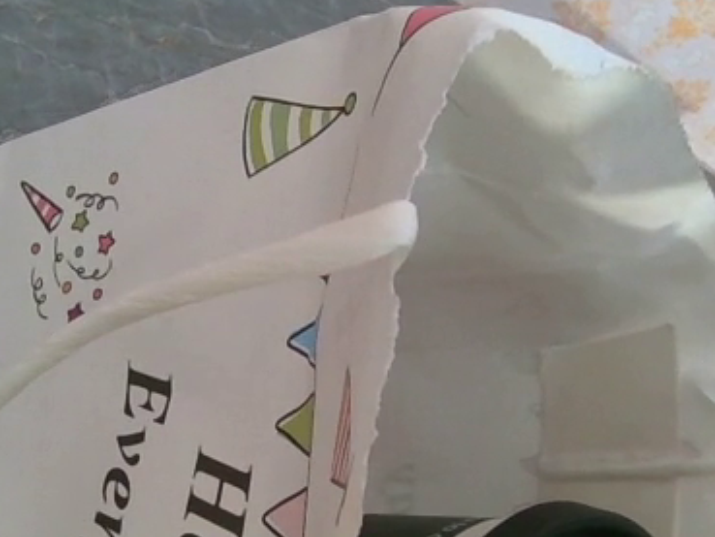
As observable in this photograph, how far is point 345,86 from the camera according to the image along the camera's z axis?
12.7 centimetres

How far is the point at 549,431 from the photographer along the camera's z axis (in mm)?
215

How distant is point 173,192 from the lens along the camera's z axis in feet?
0.49

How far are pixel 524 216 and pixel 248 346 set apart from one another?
0.292 feet

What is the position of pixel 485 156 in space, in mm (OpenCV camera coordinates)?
(27, -23, 163)

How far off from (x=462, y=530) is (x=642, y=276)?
90 millimetres

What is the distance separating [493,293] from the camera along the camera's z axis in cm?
20.9

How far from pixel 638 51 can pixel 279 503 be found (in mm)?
660

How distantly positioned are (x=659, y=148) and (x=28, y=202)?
5.76 inches

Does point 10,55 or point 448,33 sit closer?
point 448,33

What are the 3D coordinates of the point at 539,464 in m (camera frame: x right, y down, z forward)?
(0.052, 0.056, 0.214)

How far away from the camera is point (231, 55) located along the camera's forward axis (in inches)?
18.00

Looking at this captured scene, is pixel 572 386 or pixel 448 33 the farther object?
pixel 572 386

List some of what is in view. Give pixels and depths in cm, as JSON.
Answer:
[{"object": "white party-print paper bag", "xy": [99, 369], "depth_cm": 14.1}]

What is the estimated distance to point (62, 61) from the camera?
1.269 feet

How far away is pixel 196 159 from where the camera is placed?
147 millimetres

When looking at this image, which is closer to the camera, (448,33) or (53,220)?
(448,33)

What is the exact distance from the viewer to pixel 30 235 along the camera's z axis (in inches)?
7.07
